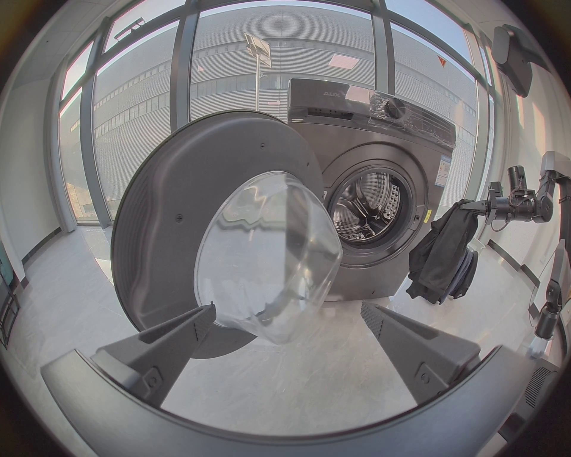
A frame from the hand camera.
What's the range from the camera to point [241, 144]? Around 15.5 centimetres.
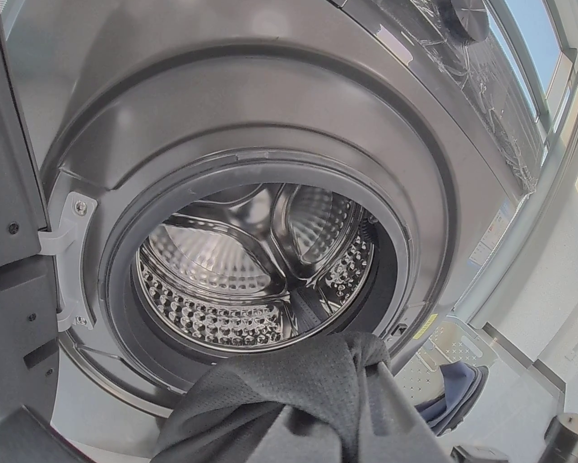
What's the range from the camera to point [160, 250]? Around 47.3 centimetres.
